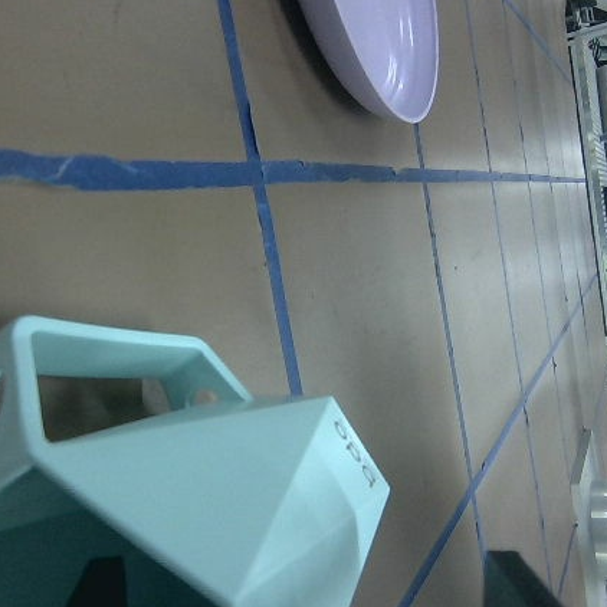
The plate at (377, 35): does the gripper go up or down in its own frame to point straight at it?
up
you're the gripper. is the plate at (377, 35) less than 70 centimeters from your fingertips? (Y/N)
Y
